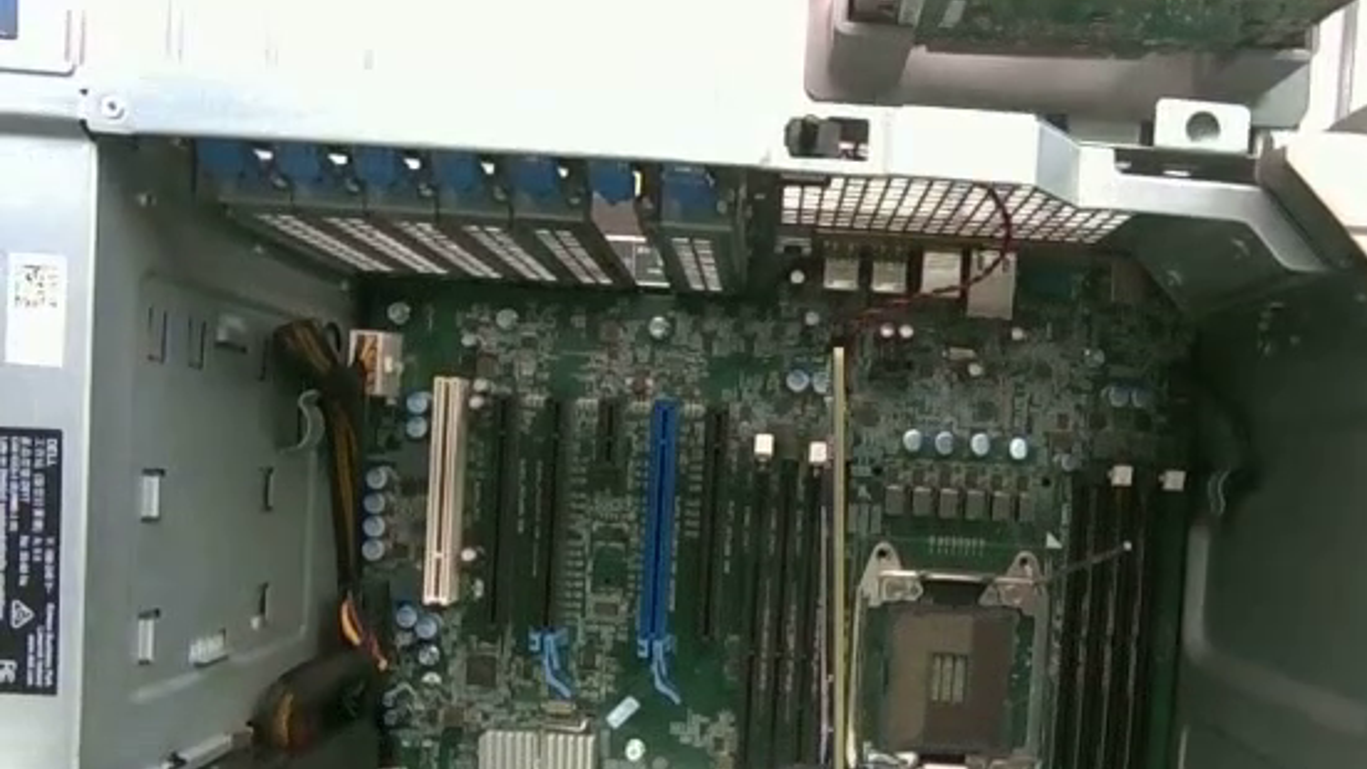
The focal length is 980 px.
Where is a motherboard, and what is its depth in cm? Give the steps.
Location: (609, 499)
Endpoints: (391, 617), (1154, 582)
Size in pixels = sqrt((1154 - 391)^2 + (617 - 582)^2) = 764 px
Physical size ≈ 29.8 cm
Distance = focal length * physical size / size in pixels = 980 * 29.8 / 764 = 38.2 cm
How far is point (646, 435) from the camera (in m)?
0.38
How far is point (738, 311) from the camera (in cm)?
38.1
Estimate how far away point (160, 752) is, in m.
0.27
